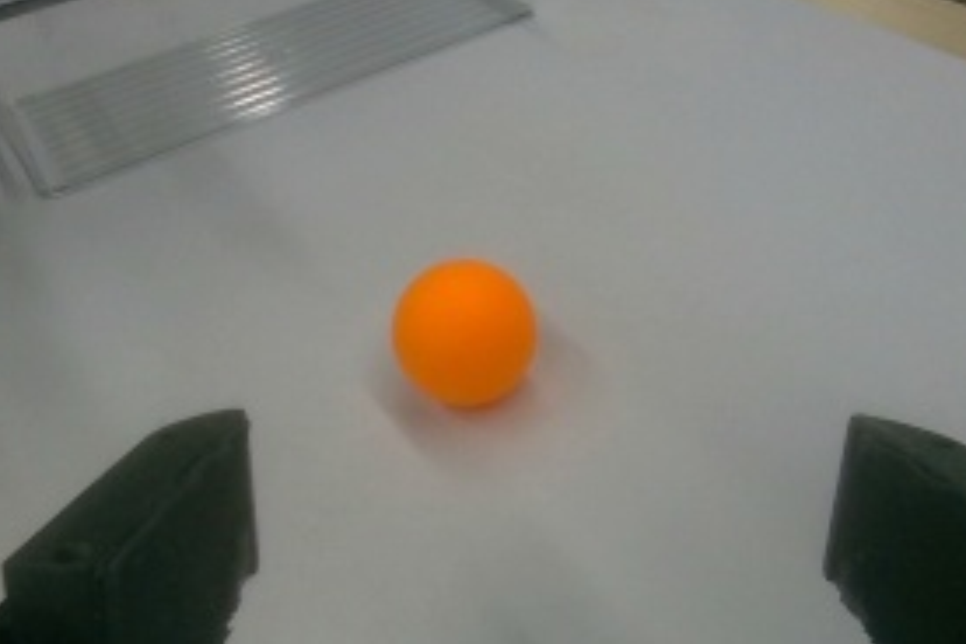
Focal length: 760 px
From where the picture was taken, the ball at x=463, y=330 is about 7.8 in away.
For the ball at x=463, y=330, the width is 1.5 in.
